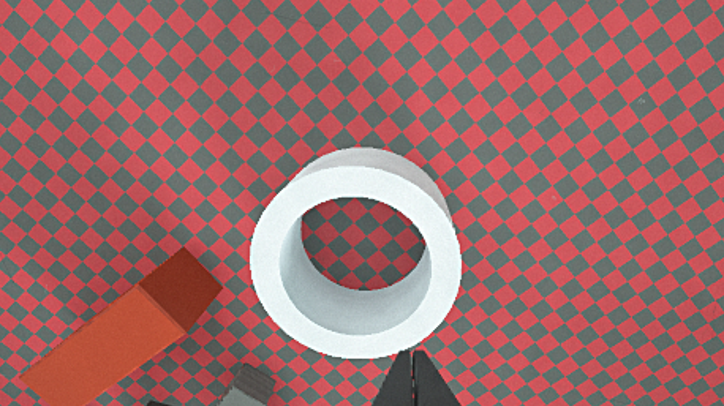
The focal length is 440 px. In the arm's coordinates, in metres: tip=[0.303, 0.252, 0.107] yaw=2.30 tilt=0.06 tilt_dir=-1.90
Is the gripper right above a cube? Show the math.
Cube: pixel (245, 395)
Where the gripper would land: (409, 241)
Offset right in the image ≈ -0.100 m
Offset up in the image ≈ -0.093 m
Image right, in the arm's axes = (cos(yaw), sin(yaw)) = (cos(2.30), sin(2.30)) = (-0.666, 0.746)
Image up, in the arm's axes = (-sin(yaw), cos(yaw)) = (-0.746, -0.666)
Move = offset right · image right + offset up · image up = -0.100 · (-0.666, 0.746) + (-0.093) · (-0.746, -0.666) = (0.136, -0.013) m
New position = tip + move = (0.303, 0.252) + (0.136, -0.013) = (0.439, 0.239) m
Length of the move = √(0.136² + (-0.013)²) = 0.137 m
Lined up (within 0.02 m)? 0.137 ≥ 0.02, so no
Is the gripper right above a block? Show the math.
Block: pixel (124, 334)
Where the gripper would land: (409, 241)
Offset right in the image ≈ -0.148 m
Offset up in the image ≈ -0.032 m
Image right, in the arm's axes = (cos(yaw), sin(yaw)) = (cos(2.30), sin(2.30)) = (-0.666, 0.746)
Image up, in the arm's axes = (-sin(yaw), cos(yaw)) = (-0.746, -0.666)
Move = offset right · image right + offset up · image up = -0.148 · (-0.666, 0.746) + (-0.032) · (-0.746, -0.666) = (0.122, -0.089) m
New position = tip + move = (0.303, 0.252) + (0.122, -0.089) = (0.425, 0.163) m
Length of the move = √(0.122² + (-0.089)²) = 0.151 m
Lined up (within 0.02 m)? 0.151 ≥ 0.02, so no
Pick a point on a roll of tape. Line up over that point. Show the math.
Roll of tape: pixel (340, 307)
Where the gripper would land: (409, 241)
Offset right in the image ≈ -0.039 m
Offset up in the image ≈ -0.031 m
Image right, in the arm's axes = (cos(yaw), sin(yaw)) = (cos(2.30), sin(2.30)) = (-0.666, 0.746)
Image up, in the arm's axes = (-sin(yaw), cos(yaw)) = (-0.746, -0.666)
Move = offset right · image right + offset up · image up = -0.039 · (-0.666, 0.746) + (-0.031) · (-0.746, -0.666) = (0.049, -0.008) m
New position = tip + move = (0.303, 0.252) + (0.049, -0.008) = (0.352, 0.244) m
Length of the move = √(0.049² + (-0.008)²) = 0.050 m
Lined up already (within 0.02 m)? 0.050 ≥ 0.02, so no
